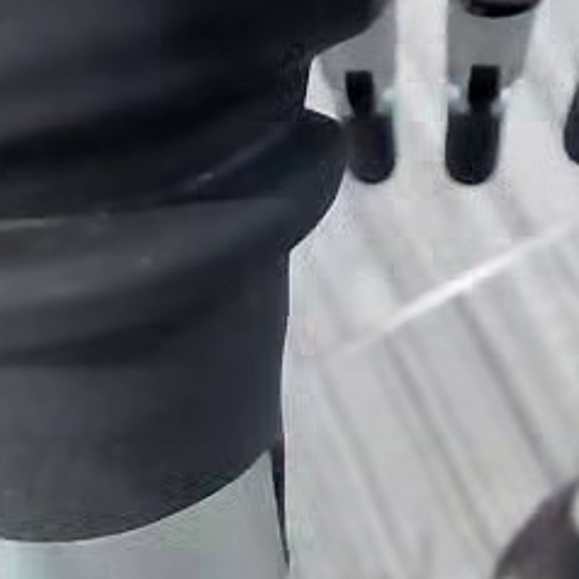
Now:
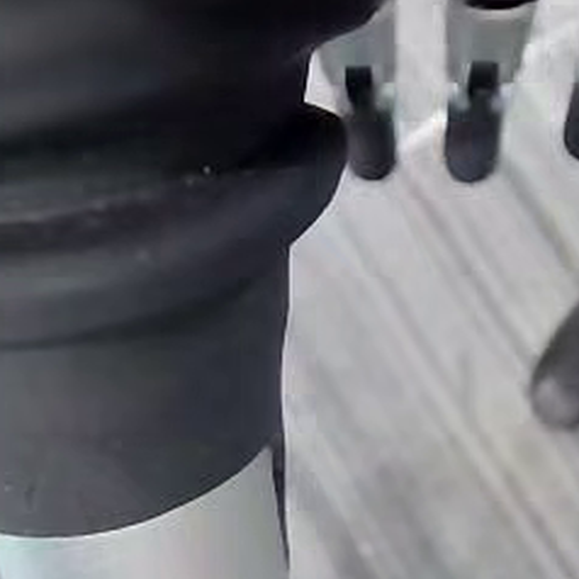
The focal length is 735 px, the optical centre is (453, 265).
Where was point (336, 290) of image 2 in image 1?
[305, 460]
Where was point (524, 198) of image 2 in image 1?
[500, 391]
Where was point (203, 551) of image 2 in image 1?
on the gripper
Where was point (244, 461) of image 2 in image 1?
on the gripper
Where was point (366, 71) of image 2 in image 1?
on the gripper
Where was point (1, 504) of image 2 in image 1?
on the gripper
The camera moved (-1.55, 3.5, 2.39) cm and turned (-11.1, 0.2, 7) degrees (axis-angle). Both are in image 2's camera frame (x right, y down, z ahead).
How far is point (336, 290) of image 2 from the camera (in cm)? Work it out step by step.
In image 1: (305, 460)
Lens distortion: small
With the camera's turn undone = (305, 460) rotated by (11.1, -0.2, -7) degrees = (323, 330)
Disparity in y = 330 - 290 = 40 px
Pixels from centre = 330 - 265 = 65 px
Depth = (focal length * move down - pixels from centre * move ahead) / disparity = (735 * 3.5 - 65 * 2.39) / 40 = (2572.5 - 155.35) / 40 = 2417.15 / 40 = 60.4 cm
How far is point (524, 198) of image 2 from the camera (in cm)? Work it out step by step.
In image 1: (500, 391)
Lens distortion: small
With the camera's turn undone = (500, 391) rotated by (11.1, -0.2, -7) degrees = (503, 241)
Disparity in y = 241 - 198 = 43 px
Pixels from centre = 241 - 265 = -24 px
Depth = (focal length * move down - pixels from centre * move ahead) / disparity = (735 * 3.5 - (-24) * 2.39) / 43 = (2572.5 - (-57.36)) / 43 = 2629.86 / 43 = 61.2 cm
